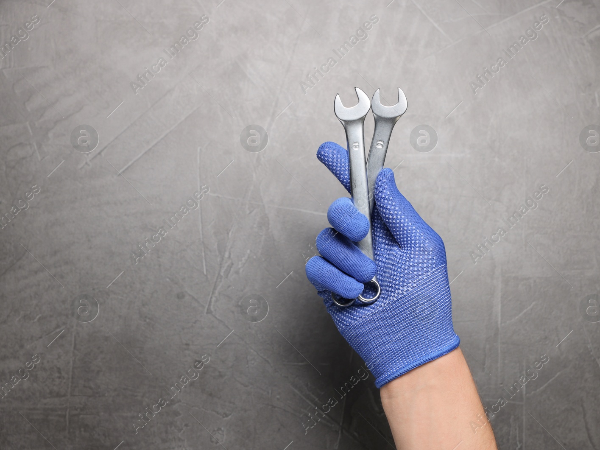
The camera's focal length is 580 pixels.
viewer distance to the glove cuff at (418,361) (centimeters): 48
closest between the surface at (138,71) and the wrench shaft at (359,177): wrench shaft at (359,177)
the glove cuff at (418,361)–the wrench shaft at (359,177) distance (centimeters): 16
